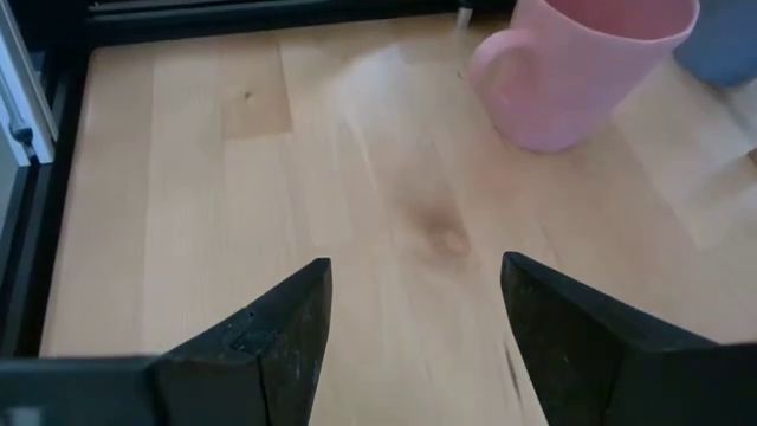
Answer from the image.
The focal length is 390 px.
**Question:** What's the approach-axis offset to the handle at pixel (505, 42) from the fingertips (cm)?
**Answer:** 12.7 centimetres

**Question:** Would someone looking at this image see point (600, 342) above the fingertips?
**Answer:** no

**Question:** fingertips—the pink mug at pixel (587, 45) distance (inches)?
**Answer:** 6.2 inches

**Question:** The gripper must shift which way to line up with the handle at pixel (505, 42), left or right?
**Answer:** right

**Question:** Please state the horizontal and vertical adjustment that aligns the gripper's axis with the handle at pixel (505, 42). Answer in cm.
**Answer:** right: 5.6 centimetres and up: 7.0 centimetres

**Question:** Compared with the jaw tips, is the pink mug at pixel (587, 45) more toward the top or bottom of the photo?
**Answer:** top

